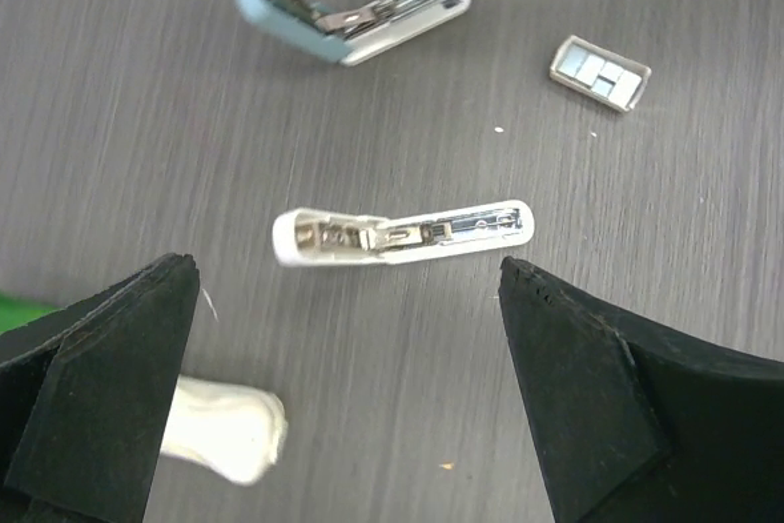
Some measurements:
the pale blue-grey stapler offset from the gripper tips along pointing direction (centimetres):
23.7
